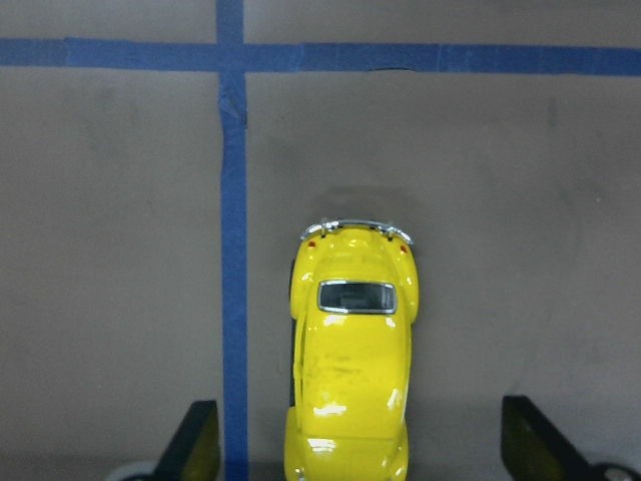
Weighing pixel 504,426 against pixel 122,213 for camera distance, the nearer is pixel 504,426.
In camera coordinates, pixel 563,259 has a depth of 18.2 cm.
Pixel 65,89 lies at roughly 17.8 cm from the camera.
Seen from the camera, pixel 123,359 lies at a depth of 19.5 cm.
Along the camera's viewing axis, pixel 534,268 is 18.3 cm out.
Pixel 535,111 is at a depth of 17.4 cm.
